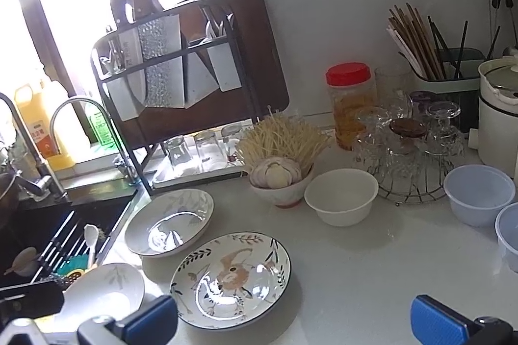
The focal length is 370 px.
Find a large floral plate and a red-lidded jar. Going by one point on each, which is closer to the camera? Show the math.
Large floral plate: at (227, 283), depth ~ 52.6 cm
Red-lidded jar: at (350, 82), depth ~ 68.0 cm
Compare the depths: 52.6 < 68.0
Closer: large floral plate
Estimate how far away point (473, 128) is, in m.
0.634
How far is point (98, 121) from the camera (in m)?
0.905
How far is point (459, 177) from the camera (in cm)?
56.1
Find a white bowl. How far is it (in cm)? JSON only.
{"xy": [342, 197], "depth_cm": 62.9}
